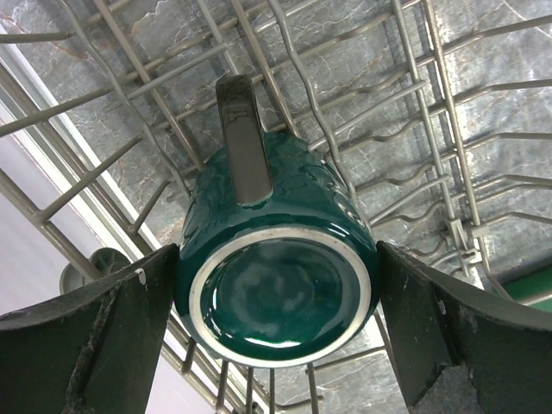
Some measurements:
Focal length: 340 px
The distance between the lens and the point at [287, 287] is 128 millimetres.
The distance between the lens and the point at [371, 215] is 221 millimetres.
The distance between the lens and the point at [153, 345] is 119 millimetres.
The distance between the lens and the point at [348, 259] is 119 millimetres.
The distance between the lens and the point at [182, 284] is 121 millimetres.
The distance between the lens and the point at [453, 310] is 82 millimetres.
